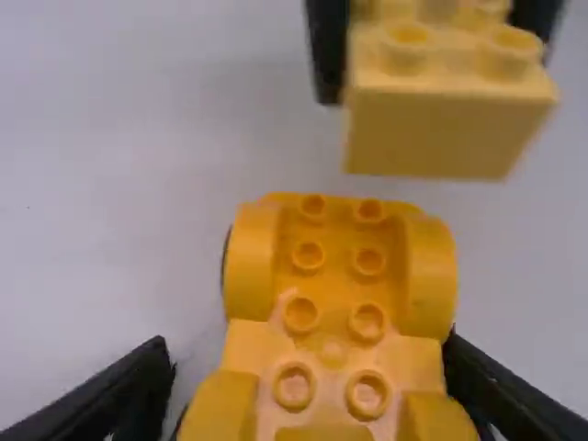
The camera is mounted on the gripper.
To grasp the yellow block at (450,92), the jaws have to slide right.
